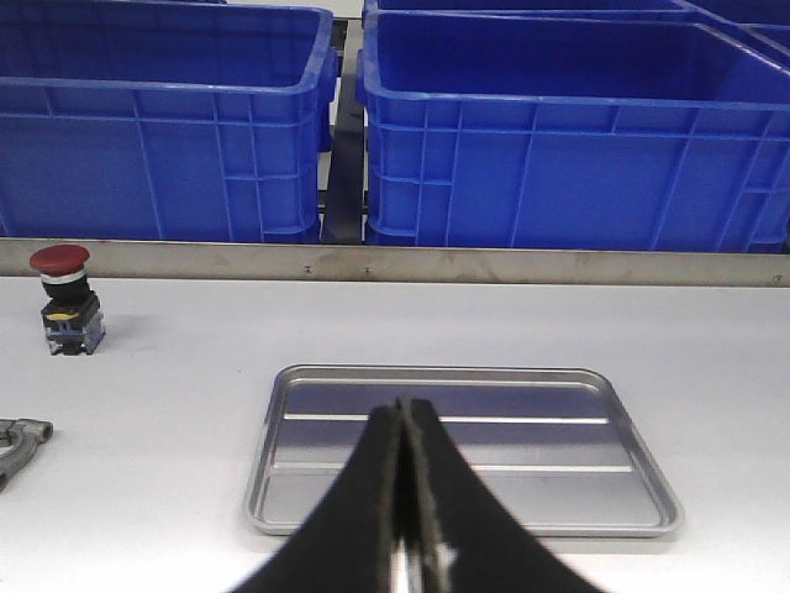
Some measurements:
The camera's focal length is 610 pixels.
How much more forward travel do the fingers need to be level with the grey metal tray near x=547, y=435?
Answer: 23.9 centimeters
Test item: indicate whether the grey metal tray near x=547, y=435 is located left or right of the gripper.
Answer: Right
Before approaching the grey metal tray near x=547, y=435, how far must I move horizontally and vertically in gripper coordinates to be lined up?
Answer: 9.7 centimeters right, 16.1 centimeters down
